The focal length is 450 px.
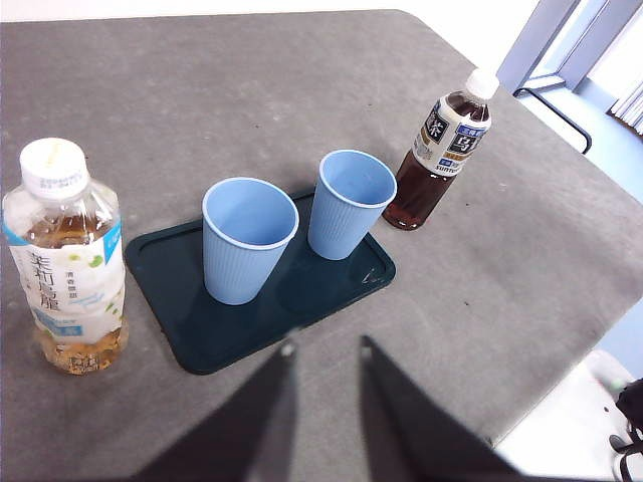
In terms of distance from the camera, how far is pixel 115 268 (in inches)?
11.41

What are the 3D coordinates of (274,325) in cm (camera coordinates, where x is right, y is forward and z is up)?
(-5.4, 45.3, -8.4)

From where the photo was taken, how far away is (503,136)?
851 mm

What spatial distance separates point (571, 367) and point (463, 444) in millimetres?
548

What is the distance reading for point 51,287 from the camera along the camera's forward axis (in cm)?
27.1

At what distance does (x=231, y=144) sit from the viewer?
61.0cm

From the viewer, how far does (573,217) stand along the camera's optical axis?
74.6cm

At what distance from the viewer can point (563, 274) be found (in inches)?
25.42

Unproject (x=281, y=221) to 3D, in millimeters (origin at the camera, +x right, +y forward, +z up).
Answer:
(-44, 424, 19)

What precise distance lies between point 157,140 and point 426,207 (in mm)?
347

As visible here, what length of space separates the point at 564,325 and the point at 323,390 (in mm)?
341

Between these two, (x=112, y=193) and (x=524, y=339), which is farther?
(x=524, y=339)

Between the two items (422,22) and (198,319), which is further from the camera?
(422,22)

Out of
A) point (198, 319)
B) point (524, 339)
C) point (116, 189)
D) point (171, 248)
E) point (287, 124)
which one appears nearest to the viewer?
point (198, 319)

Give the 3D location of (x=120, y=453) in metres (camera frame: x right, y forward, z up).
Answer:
(-0.159, 0.350, -0.162)

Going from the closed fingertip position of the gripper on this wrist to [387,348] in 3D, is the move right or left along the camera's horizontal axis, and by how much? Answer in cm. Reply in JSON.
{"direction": "right", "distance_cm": 6.0}

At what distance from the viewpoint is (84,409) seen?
362 millimetres

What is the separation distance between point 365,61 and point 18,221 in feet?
2.44

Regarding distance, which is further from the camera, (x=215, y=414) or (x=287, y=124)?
(x=287, y=124)

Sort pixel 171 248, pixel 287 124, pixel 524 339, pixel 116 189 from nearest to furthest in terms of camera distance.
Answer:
pixel 171 248, pixel 116 189, pixel 524 339, pixel 287 124

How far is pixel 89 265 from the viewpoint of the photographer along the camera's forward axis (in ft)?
0.88

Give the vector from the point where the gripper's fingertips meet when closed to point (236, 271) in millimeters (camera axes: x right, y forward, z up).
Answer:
(-82, 276, 3)

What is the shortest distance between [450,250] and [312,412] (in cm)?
29.8

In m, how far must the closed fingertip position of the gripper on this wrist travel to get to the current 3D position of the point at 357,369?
0.35

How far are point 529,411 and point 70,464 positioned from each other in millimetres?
428

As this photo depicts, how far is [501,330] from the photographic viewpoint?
0.54 m

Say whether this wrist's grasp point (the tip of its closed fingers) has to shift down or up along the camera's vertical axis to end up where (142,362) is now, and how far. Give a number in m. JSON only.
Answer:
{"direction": "down", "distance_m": 0.075}
